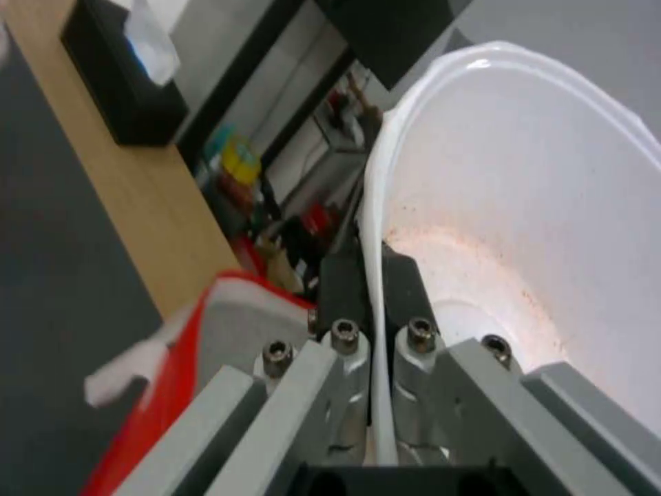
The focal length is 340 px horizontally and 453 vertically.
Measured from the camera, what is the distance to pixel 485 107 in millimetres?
169

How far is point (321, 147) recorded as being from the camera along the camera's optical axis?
73.34 inches

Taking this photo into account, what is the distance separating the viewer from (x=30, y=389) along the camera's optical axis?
1.265 feet

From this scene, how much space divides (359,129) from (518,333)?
2.102m

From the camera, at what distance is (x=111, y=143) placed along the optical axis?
0.634m

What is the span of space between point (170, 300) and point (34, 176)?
0.237 meters

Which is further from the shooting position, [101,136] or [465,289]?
[101,136]

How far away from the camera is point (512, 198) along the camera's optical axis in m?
0.196

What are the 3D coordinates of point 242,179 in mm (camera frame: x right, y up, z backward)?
(-275, 153, -1024)

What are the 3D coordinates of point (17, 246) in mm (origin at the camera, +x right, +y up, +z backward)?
(-416, -1, -438)

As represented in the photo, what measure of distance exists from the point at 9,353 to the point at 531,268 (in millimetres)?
536

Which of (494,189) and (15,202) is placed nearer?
(494,189)

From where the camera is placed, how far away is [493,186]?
194mm

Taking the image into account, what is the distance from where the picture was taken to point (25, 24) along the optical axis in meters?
0.603

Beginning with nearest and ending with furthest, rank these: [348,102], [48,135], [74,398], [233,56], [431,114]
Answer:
1. [431,114]
2. [74,398]
3. [48,135]
4. [233,56]
5. [348,102]

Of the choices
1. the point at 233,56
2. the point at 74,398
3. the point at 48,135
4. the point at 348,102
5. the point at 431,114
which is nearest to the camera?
the point at 431,114

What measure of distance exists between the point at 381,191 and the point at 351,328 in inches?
1.66

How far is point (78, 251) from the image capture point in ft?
1.632

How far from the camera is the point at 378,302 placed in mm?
106

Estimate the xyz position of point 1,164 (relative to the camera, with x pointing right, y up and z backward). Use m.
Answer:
(-0.464, 0.085, -0.465)

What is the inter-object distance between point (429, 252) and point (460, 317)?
0.113ft

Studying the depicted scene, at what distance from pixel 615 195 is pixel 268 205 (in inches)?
51.93

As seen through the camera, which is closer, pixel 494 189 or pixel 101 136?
pixel 494 189
